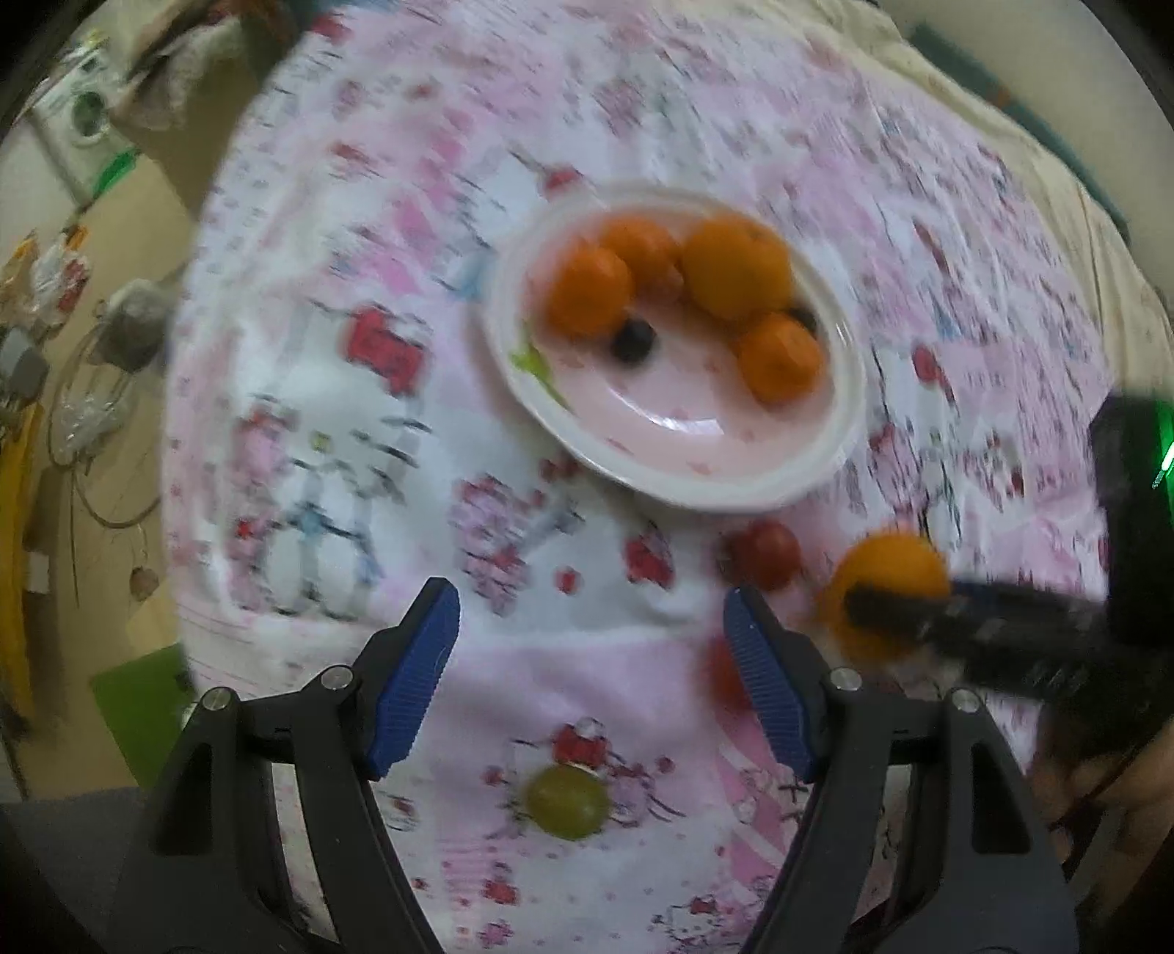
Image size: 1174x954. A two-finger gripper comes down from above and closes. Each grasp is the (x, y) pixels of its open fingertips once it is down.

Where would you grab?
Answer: [[503, 820], [621, 766]]

